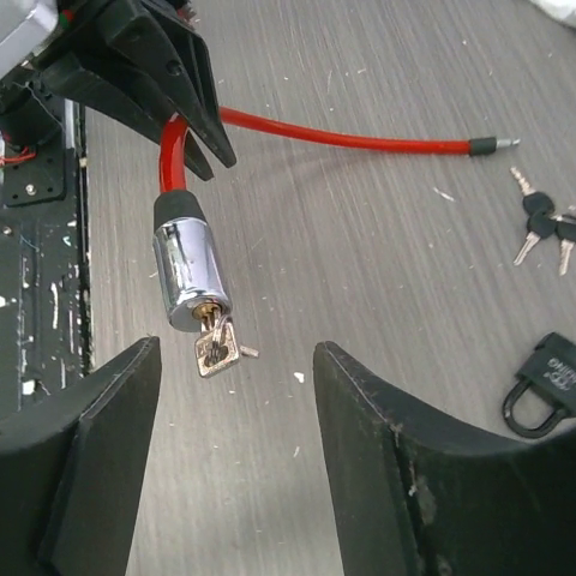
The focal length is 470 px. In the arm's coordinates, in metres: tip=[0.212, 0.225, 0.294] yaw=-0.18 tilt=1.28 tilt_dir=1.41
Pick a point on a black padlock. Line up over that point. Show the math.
Black padlock: pixel (556, 382)
Where the gripper would land: (239, 359)
Offset right in the image ≈ 0.242 m
Offset up in the image ≈ 0.043 m, after correcting for the viewing angle (in raw pixels, the point is below the landing spot)
Image right, in the arm's axes = (cos(yaw), sin(yaw)) = (cos(-0.18), sin(-0.18)) = (0.984, -0.179)
Image up, in the arm's axes = (-sin(yaw), cos(yaw)) = (0.179, 0.984)
Move = offset right × image right + offset up × image up = 0.242 × (0.984, -0.179) + 0.043 × (0.179, 0.984) = (0.246, -0.001) m
Target = tip + move = (0.212, 0.225) + (0.246, -0.001) = (0.458, 0.224) m
Length of the move = √(0.246² + (-0.001)²) = 0.246 m
Already lined up (within 0.02 m)? 0.246 ≥ 0.02, so no
